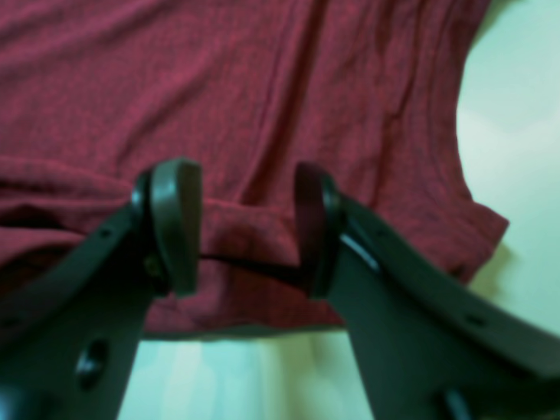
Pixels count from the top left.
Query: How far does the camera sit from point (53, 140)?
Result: 147 mm
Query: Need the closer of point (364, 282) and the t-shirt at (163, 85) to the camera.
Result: Point (364, 282)
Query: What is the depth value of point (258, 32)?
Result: 166 mm
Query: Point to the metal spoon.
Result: I can't see the metal spoon here.
